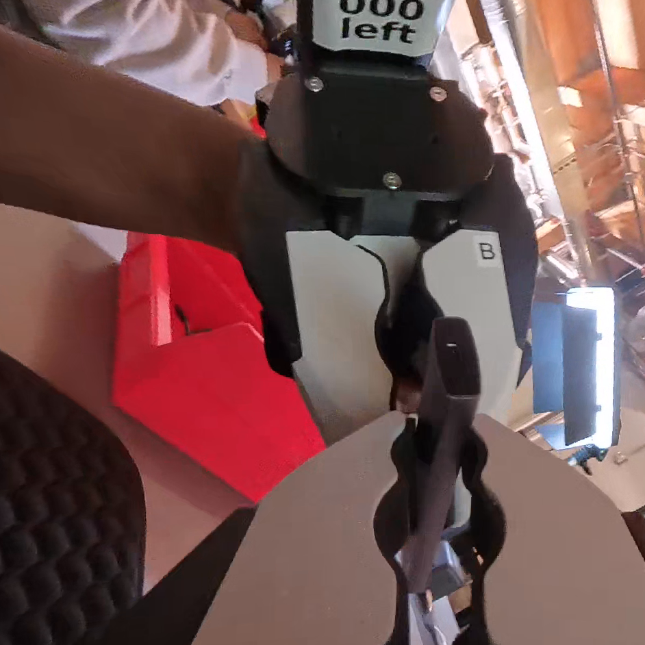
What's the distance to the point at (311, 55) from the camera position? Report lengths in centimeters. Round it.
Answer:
20 centimeters
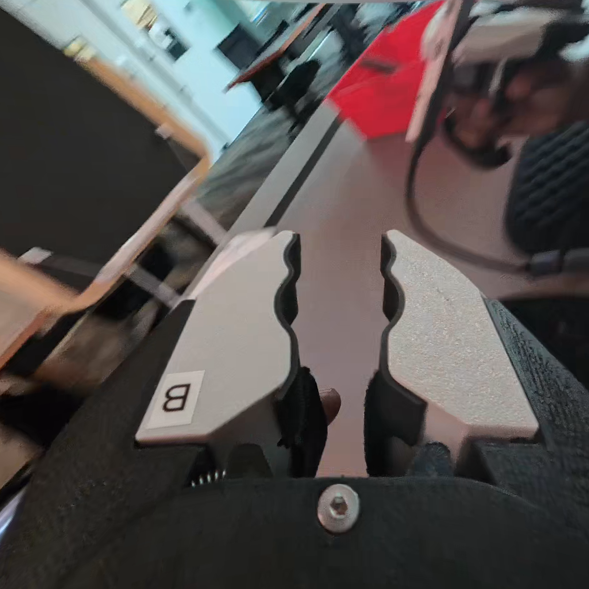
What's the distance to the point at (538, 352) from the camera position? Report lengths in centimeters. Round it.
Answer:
7 centimeters
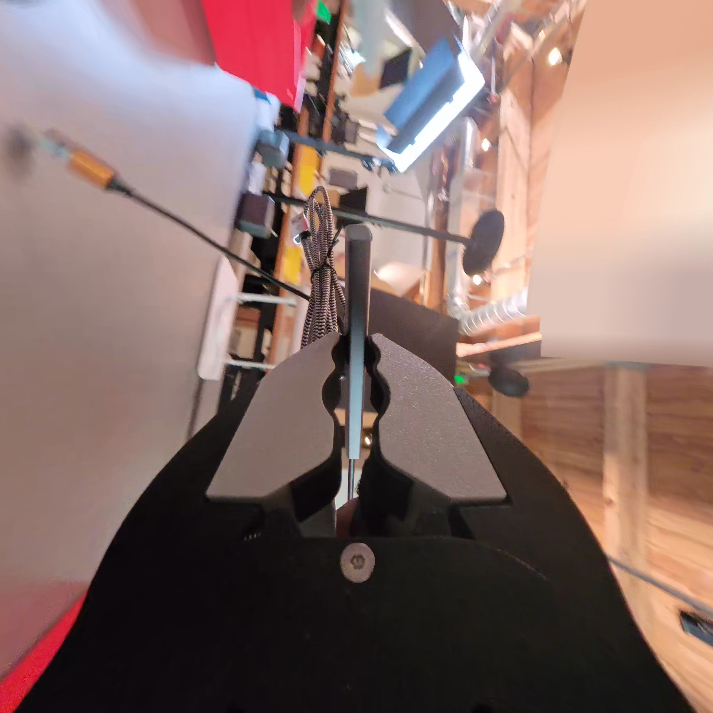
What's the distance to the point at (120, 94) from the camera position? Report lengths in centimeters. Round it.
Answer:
22 centimeters
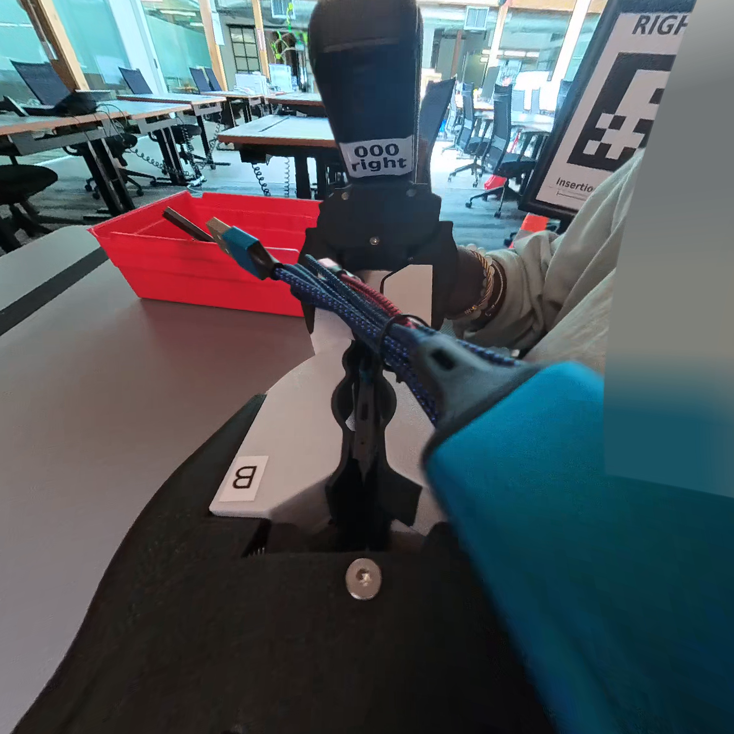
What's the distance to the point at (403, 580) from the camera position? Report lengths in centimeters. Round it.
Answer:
5 centimeters
